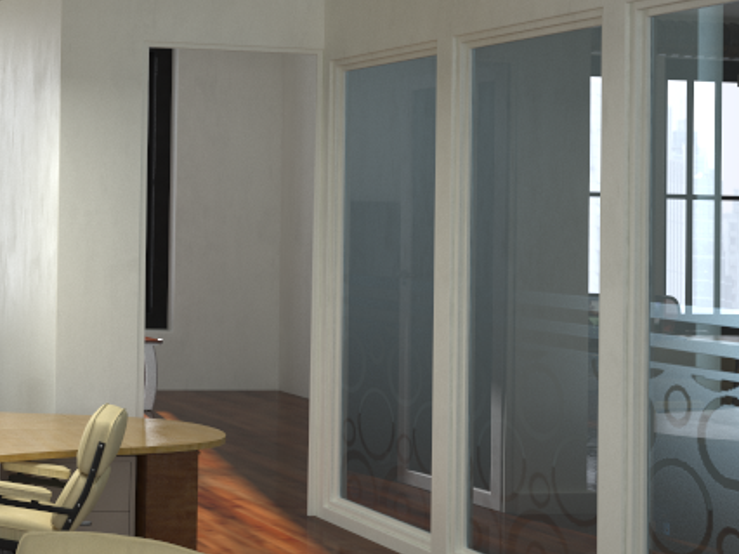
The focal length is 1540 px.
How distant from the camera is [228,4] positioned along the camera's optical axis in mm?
10008

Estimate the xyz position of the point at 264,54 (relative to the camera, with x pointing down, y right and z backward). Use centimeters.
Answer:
(-249, -113, -1767)

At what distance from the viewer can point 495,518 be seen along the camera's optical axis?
8787mm

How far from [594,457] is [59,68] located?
12.7 ft

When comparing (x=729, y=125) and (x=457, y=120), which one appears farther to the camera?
(x=457, y=120)

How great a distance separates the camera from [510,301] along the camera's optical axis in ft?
28.4

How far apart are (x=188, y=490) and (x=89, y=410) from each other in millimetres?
1645

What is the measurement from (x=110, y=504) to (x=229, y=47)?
329 centimetres

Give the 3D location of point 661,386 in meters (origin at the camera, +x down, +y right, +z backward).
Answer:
(0.47, 1.23, -7.62)

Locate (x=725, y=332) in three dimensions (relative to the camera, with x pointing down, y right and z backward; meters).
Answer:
(0.22, 1.42, -7.26)

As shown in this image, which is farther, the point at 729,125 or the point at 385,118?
the point at 385,118

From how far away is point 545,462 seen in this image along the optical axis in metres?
8.39

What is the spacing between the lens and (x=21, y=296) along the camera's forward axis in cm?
1027

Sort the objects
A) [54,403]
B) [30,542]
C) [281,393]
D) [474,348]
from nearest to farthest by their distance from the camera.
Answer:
[30,542], [474,348], [54,403], [281,393]

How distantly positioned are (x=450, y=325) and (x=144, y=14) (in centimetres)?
271

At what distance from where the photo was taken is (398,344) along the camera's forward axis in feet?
31.7

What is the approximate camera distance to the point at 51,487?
8015mm

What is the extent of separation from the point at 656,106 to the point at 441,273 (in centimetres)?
186

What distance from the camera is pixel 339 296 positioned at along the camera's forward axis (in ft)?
33.7

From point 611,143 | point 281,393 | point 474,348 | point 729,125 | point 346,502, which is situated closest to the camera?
point 729,125

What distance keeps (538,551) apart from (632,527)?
833 millimetres

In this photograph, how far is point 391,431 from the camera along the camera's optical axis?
32.0ft

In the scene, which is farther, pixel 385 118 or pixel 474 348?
pixel 385 118
